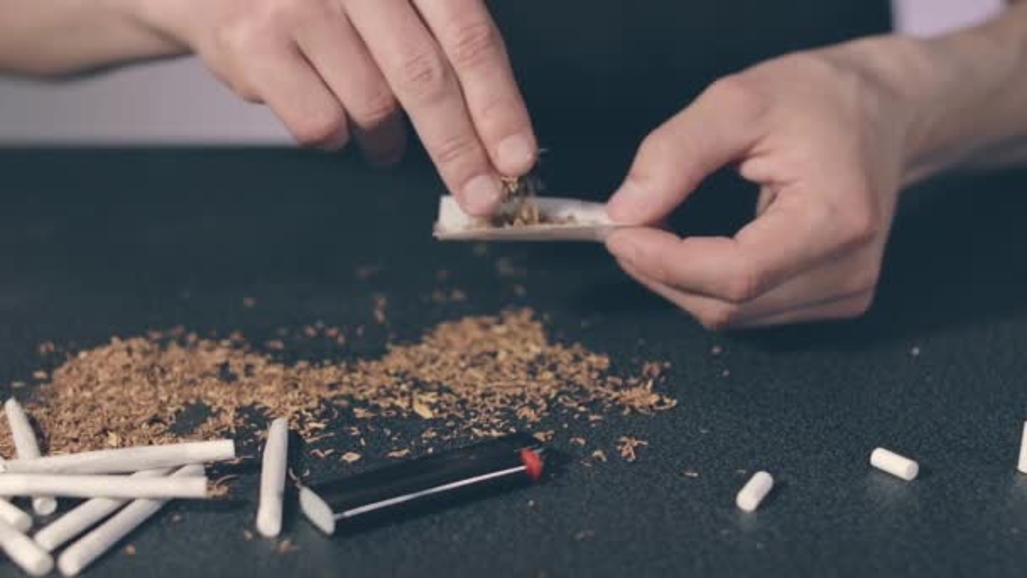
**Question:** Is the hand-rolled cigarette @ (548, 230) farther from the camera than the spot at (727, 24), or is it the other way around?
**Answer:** the spot at (727, 24)

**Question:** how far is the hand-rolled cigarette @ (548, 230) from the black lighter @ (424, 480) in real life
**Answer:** around 111 millimeters

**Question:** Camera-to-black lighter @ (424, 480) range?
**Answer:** around 512 millimeters

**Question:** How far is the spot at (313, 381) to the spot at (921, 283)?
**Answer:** around 246 millimeters

